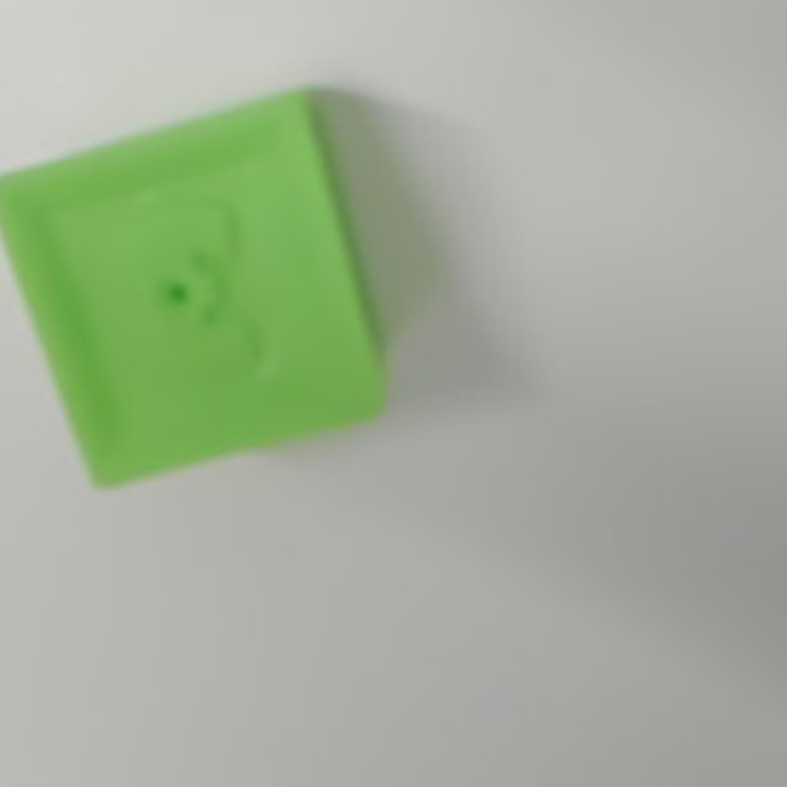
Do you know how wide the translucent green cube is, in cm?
5.5

